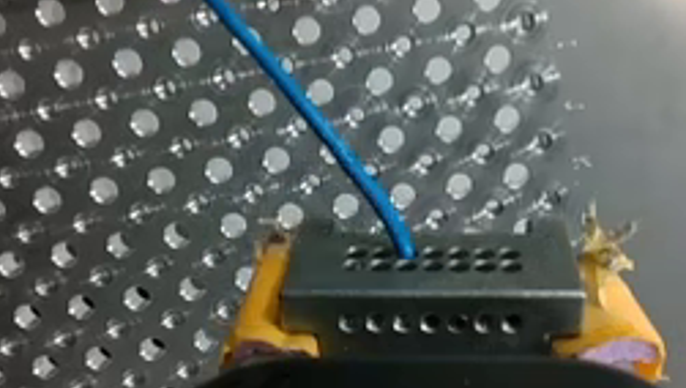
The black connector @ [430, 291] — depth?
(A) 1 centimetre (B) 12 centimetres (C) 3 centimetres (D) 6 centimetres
B
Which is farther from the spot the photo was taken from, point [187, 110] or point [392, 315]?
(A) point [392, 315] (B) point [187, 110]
B
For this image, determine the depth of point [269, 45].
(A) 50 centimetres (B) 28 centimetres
B
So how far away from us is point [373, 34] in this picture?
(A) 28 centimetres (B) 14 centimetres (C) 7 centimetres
A
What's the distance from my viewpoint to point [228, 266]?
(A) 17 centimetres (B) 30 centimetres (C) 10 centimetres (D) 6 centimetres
B
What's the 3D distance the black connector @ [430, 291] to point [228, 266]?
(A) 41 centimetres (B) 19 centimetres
B
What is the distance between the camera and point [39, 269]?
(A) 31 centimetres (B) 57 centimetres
A
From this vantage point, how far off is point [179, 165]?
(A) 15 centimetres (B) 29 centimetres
B
